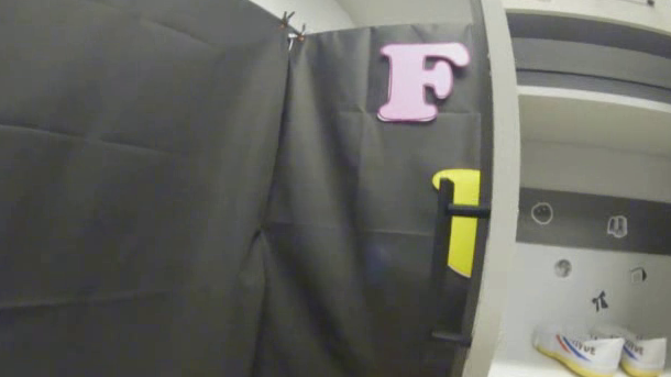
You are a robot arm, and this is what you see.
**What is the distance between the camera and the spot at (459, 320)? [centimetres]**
87.3 cm

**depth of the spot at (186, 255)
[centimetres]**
86.1 cm

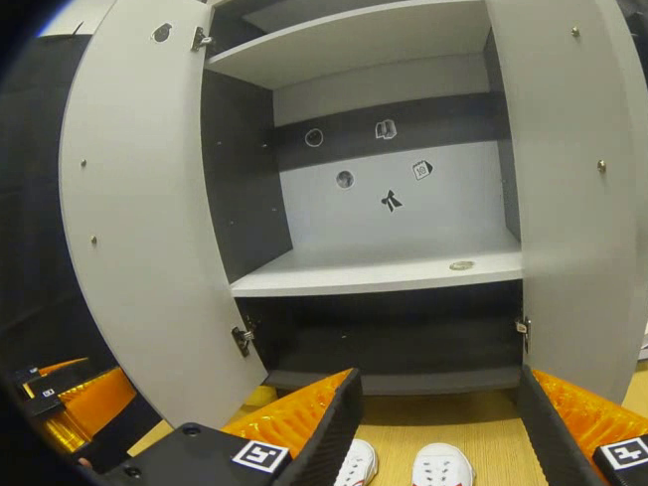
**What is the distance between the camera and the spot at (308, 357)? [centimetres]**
59.2 cm

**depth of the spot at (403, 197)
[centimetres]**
65.7 cm

